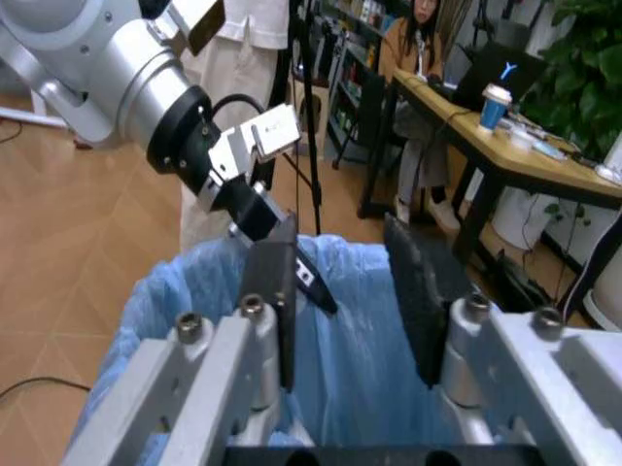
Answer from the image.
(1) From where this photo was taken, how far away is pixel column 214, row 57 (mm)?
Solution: 722 mm
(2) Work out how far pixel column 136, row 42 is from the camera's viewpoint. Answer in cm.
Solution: 30.4 cm
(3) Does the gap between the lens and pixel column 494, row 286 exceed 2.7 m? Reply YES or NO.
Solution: NO
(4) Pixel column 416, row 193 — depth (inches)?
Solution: 80.9 in
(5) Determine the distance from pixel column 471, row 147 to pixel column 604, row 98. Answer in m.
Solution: 1.432 m
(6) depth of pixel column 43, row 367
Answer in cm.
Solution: 101.2 cm
